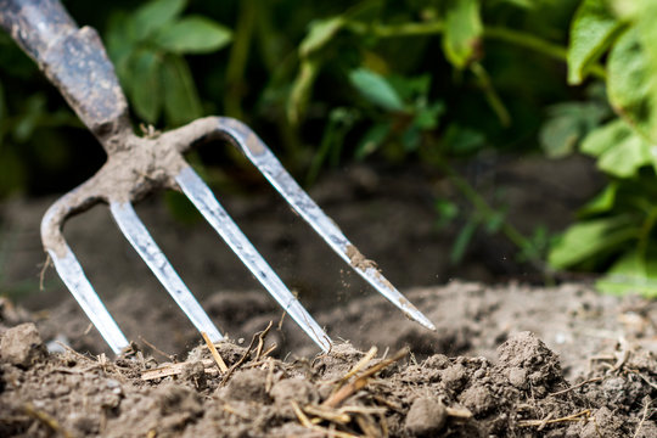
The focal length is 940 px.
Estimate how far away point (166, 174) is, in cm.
78.5
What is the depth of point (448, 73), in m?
1.115
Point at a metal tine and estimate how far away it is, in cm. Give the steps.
Location: (315, 215)
Endpoints: (220, 118), (427, 327)
Span in pixels = sqrt((427 - 220)^2 + (327 - 118)^2) = 294 px
Real span ≈ 23.4 cm
Distance = focal length * real span / span in pixels = 940 * 23.4 / 294 = 74.8 cm
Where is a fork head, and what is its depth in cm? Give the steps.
Location: (177, 175)
Endpoints: (63, 197), (432, 325)
Span in pixels = sqrt((432 - 63)^2 + (325 - 197)^2) = 391 px
Real span ≈ 31.9 cm
Distance = focal length * real span / span in pixels = 940 * 31.9 / 391 = 76.7 cm
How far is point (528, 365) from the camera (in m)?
0.666
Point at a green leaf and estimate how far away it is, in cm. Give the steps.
Location: (588, 241)
Endpoints: (548, 258), (628, 226)
Span in pixels = sqrt((628 - 548)^2 + (258 - 226)^2) = 86 px
Real span ≈ 9.0 cm
Distance = focal length * real span / span in pixels = 940 * 9.0 / 86 = 98.4 cm
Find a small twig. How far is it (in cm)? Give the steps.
Location: (360, 381)
Endpoints: (325, 405), (406, 349)
Span in pixels = sqrt((406 - 325)^2 + (405 - 349)^2) = 98 px
Real span ≈ 6.3 cm
Distance = focal length * real span / span in pixels = 940 * 6.3 / 98 = 60.4 cm
